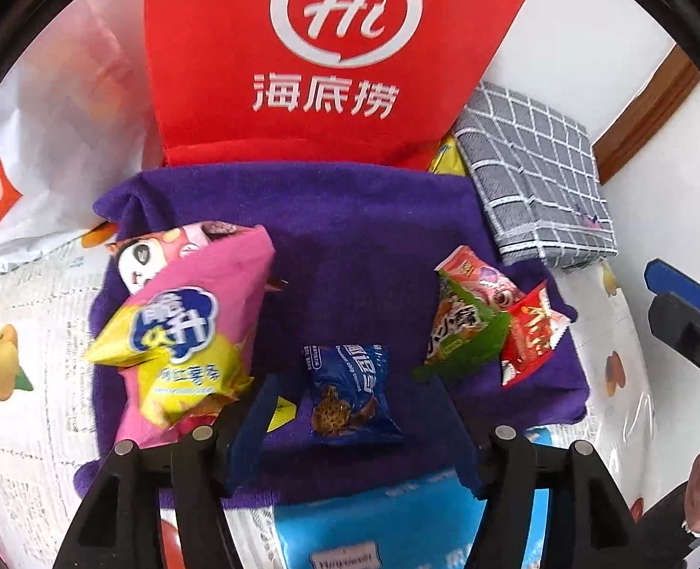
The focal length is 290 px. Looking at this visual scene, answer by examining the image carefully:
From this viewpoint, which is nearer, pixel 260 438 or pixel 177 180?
pixel 260 438

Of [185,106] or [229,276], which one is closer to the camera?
[229,276]

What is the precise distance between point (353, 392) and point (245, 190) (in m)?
0.154

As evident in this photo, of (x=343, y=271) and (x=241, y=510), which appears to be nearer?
(x=241, y=510)

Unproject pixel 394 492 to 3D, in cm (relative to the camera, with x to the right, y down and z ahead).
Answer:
(1.9, 8.7, 9.7)

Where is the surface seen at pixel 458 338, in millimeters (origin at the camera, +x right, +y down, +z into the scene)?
(61, 30, 153)

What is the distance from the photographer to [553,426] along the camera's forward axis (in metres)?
0.183

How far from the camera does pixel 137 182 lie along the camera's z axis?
151 millimetres

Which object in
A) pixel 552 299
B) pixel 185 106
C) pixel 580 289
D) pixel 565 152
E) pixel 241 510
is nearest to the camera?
pixel 241 510

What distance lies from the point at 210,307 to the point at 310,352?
2.91 inches

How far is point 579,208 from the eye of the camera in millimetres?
287

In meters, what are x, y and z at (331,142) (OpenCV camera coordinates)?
(-0.013, -0.105, 0.195)

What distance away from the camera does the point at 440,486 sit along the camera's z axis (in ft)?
0.322

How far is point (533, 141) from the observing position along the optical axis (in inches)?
11.16

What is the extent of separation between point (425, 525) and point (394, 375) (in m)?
0.095

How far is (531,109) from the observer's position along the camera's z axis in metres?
0.278

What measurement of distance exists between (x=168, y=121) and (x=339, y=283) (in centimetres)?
16.5

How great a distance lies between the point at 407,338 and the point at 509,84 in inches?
13.96

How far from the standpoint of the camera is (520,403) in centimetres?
17.4

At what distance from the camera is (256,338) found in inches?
6.38

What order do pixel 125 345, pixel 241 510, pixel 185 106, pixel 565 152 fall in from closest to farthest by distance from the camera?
1. pixel 125 345
2. pixel 241 510
3. pixel 185 106
4. pixel 565 152

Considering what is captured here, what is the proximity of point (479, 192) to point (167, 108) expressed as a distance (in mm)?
250

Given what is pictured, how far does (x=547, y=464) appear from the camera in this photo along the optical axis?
57mm
